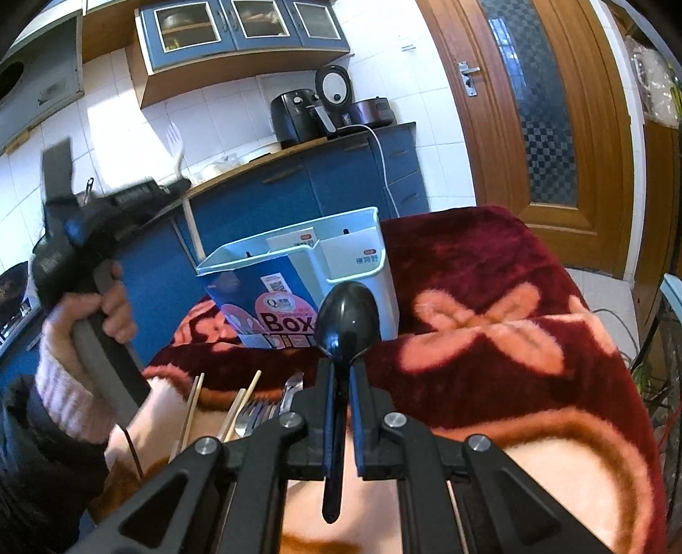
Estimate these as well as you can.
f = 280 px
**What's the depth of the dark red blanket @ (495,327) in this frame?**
210 mm

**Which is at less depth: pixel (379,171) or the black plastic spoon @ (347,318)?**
The black plastic spoon @ (347,318)

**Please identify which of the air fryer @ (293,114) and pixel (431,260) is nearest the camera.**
Pixel (431,260)

